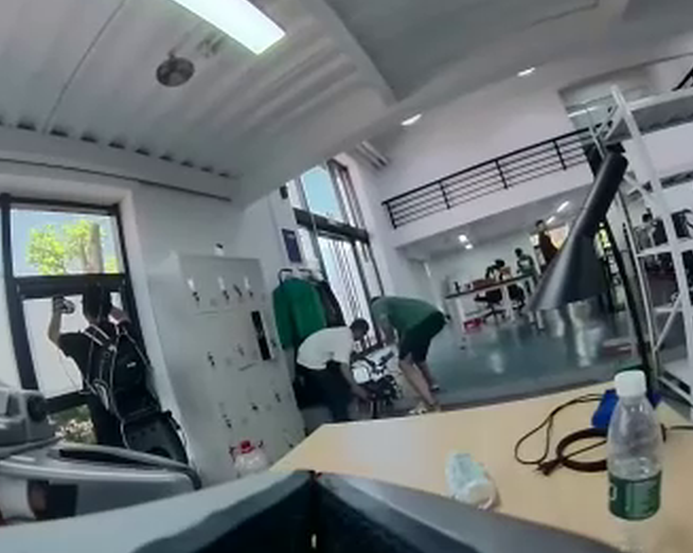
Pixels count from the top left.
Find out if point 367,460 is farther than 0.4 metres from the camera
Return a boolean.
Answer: True
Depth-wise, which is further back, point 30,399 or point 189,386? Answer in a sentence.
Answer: That would be point 189,386.
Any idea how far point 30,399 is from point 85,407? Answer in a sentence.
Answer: The distance is about 2.31 metres.
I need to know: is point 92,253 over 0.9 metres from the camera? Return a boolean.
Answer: True
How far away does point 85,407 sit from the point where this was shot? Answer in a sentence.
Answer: Point 85,407 sits about 1.65 metres away.
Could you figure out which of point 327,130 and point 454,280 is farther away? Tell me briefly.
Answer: Point 454,280, I'd say.
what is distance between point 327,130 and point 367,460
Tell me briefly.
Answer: Around 2.70 metres, point to point.
